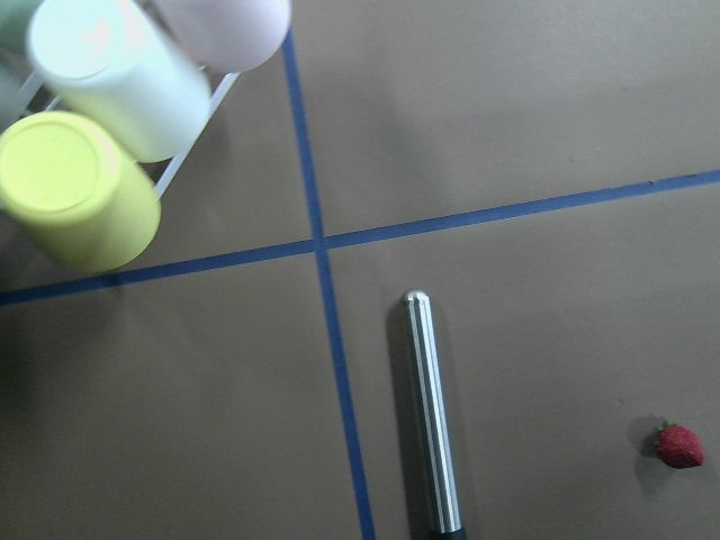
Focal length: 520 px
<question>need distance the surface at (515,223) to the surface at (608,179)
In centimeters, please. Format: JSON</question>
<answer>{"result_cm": 8.1}</answer>
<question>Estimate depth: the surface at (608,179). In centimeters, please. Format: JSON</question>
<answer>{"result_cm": 40.8}</answer>
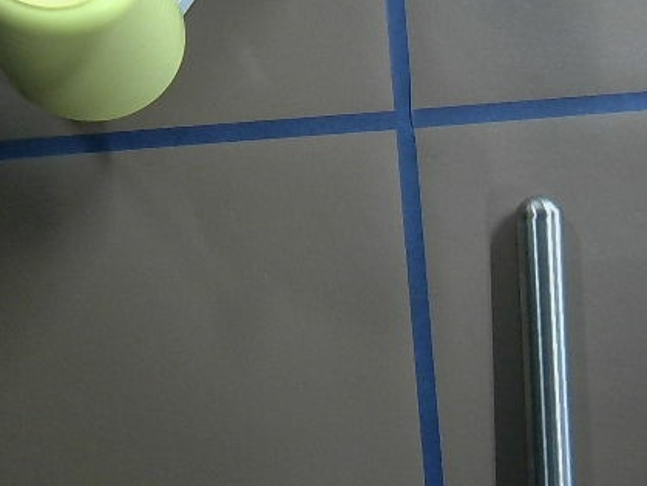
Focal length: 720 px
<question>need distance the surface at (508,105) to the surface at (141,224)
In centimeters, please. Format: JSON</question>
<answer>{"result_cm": 20.0}</answer>
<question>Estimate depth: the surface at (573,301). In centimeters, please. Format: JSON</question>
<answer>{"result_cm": 36.6}</answer>
